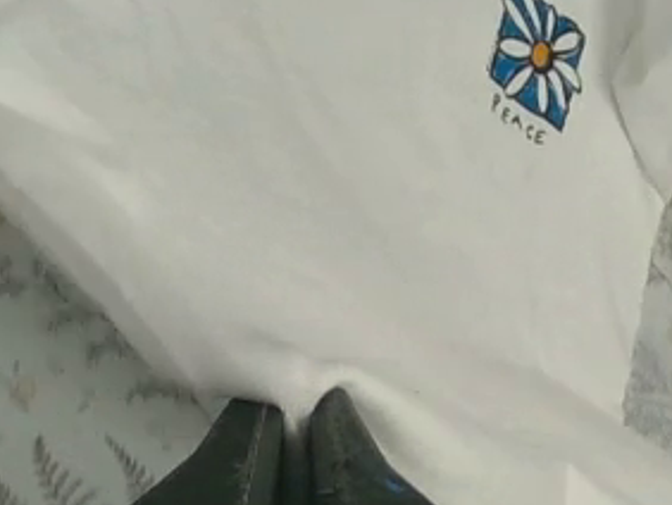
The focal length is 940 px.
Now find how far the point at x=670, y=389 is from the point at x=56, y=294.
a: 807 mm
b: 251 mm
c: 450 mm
c
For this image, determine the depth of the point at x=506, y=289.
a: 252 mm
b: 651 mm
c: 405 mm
c
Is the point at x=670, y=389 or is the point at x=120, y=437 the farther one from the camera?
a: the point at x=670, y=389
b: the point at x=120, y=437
a
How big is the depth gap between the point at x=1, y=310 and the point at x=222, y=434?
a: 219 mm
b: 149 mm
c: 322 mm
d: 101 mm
a
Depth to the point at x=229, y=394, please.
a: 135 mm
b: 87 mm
a
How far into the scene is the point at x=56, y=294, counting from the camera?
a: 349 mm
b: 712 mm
a
